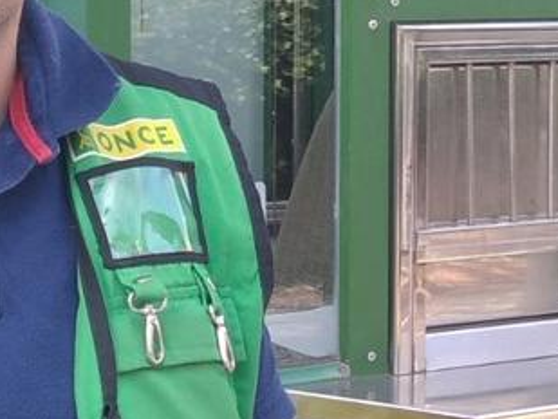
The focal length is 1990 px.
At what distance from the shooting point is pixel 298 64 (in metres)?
3.36

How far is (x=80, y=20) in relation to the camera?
8.47ft

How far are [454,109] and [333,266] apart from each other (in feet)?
0.96

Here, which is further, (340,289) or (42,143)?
(340,289)

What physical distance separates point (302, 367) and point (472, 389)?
244mm

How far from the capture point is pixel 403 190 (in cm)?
289

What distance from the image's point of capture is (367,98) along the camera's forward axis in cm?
281

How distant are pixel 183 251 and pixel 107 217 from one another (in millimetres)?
79

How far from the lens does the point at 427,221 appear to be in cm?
293

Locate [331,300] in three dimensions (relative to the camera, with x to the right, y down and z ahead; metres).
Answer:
(0.08, 0.13, 2.96)

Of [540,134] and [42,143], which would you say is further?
[540,134]

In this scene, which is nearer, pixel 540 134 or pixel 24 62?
pixel 24 62

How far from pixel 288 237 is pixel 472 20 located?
46 cm

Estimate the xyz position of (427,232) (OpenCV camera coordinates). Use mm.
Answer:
(216, 33, 2930)

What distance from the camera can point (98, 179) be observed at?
166 cm

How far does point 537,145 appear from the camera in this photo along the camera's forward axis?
3.02 m

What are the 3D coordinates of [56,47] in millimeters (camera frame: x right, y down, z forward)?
(-193, -140, 1712)

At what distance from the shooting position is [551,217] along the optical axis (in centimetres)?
305

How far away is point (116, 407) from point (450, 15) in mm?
1410

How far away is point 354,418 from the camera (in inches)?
107

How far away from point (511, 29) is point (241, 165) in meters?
1.15
